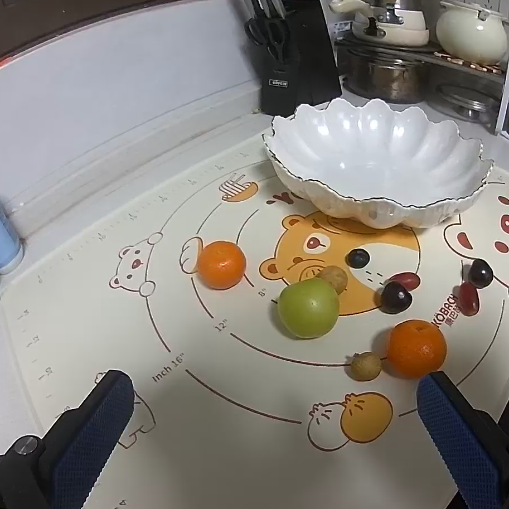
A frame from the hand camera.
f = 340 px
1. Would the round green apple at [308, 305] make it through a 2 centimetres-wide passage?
no
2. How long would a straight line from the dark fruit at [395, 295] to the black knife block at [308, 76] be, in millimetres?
about 471 millimetres
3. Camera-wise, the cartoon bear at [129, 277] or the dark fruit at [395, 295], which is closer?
the dark fruit
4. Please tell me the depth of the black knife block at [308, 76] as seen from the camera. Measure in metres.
about 0.552 metres
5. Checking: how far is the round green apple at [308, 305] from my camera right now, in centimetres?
about 25.7 centimetres
